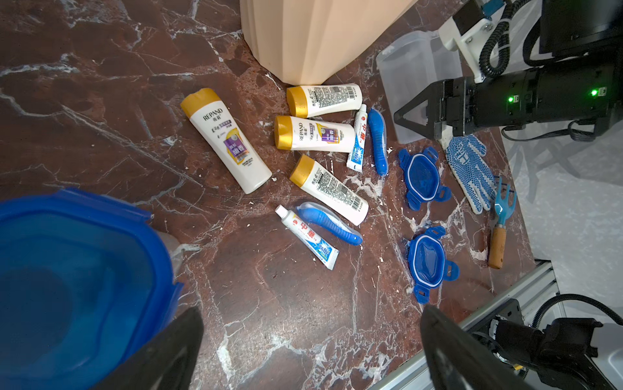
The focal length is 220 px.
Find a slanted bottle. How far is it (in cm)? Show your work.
Location: (331, 191)
Opposite edges: (295, 166), (366, 214)
Size in the image = √((366 - 295)² + (214 - 166)²) = 86 px
Real size ≈ 11.9 cm
Distance = focal length · real size / size in the image = 220 · 11.9 / 86 = 30.4 cm
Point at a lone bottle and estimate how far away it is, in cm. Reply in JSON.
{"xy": [225, 140], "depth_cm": 24.4}
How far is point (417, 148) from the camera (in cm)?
42.0
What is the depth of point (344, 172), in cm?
33.9
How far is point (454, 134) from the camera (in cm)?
28.5
